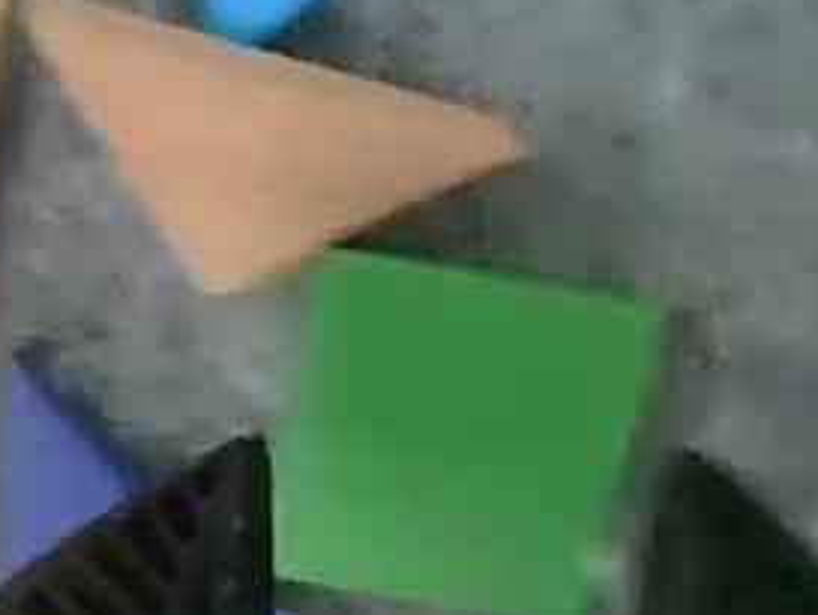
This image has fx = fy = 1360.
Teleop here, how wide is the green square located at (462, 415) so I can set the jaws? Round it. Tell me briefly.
About 0.03 meters across.
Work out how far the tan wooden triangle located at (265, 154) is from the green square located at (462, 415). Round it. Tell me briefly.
Roughly 0.03 meters in a straight line.
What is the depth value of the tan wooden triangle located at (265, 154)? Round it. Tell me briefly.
I'd estimate 0.13 meters.
